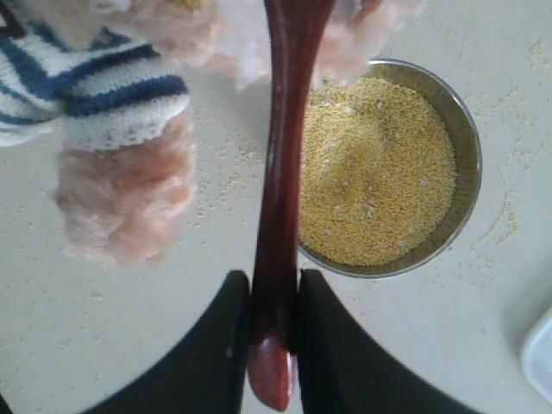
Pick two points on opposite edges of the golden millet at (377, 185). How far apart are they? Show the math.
Real size ≈ 12.4 cm
Endpoints: (376, 263), (380, 79)
Size in pixels = sqrt((380 - 376)^2 + (263 - 79)^2) = 184 px
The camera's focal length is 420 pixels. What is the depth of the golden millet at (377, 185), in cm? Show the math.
Distance from the camera = focal length * real size / size in pixels = 420 * 12.4 / 184 = 28.3 cm
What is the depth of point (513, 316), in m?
0.359
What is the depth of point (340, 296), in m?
0.340
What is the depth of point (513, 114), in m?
0.343
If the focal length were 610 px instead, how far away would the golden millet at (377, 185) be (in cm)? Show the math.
Distance from the camera = focal length * real size / size in pixels = 610 * 12.4 / 184 = 41.1 cm
